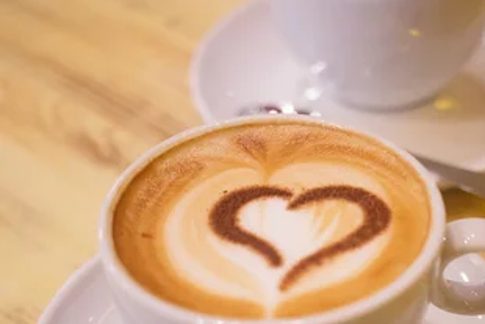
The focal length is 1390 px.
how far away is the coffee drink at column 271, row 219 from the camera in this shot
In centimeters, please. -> around 40.6 centimeters
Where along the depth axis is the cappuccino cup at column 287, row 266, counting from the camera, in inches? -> around 15.4 inches
